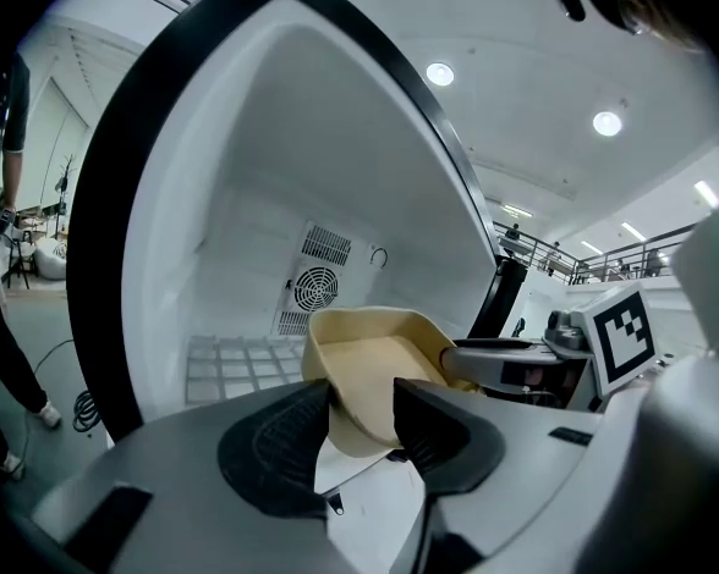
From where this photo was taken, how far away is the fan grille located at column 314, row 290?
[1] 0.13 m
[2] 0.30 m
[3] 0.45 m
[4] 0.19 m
2
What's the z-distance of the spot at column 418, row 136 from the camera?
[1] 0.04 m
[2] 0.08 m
2
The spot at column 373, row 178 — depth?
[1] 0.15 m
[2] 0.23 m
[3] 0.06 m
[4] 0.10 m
1
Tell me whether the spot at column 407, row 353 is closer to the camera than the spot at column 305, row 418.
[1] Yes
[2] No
2
